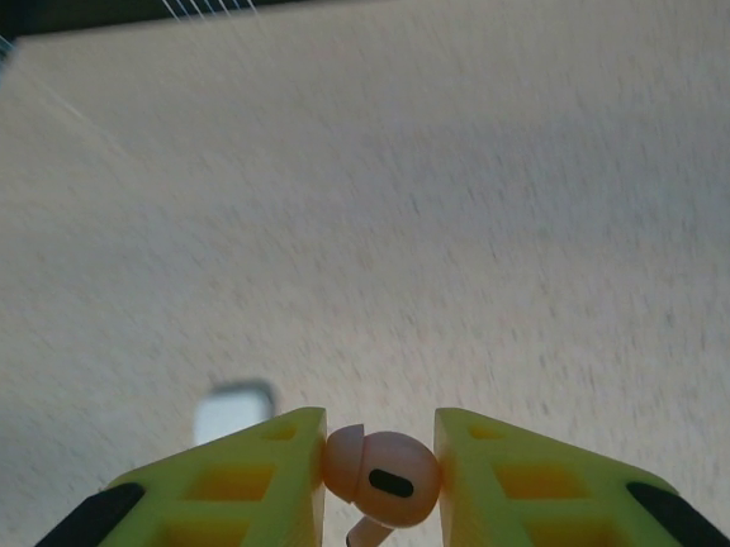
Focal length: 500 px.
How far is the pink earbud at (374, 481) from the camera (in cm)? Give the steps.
Real span: about 1.8 cm
Endpoints: (336, 495), (435, 460)
Span in pixels = sqrt((435 - 336)^2 + (495 - 460)^2) = 105 px
Distance = focal length * real span / span in pixels = 500 * 1.8 / 105 = 8.6 cm
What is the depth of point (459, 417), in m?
0.08
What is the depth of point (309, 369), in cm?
38.0
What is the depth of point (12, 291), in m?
0.50
